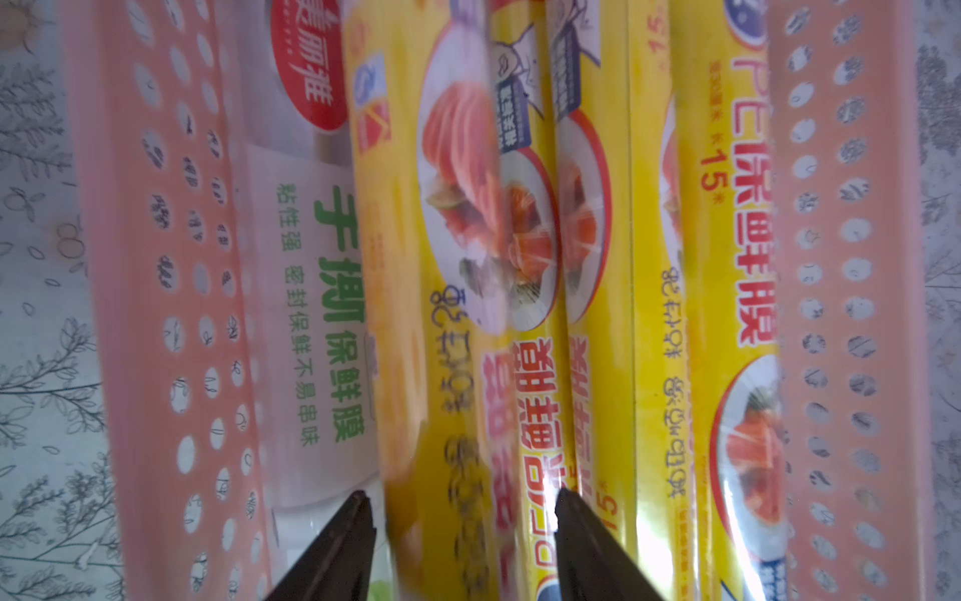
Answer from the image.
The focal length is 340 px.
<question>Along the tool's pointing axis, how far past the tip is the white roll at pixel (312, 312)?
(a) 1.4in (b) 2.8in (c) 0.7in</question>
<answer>(a) 1.4in</answer>
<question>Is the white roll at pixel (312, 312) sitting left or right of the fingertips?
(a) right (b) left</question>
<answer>(b) left</answer>
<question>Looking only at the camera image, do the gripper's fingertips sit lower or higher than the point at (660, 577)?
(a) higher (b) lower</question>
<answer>(a) higher</answer>
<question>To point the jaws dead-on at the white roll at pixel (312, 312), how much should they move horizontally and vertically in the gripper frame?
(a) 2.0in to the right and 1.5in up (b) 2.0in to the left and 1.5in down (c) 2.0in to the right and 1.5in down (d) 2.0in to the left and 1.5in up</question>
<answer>(d) 2.0in to the left and 1.5in up</answer>
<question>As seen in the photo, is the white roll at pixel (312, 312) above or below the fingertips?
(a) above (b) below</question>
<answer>(a) above</answer>
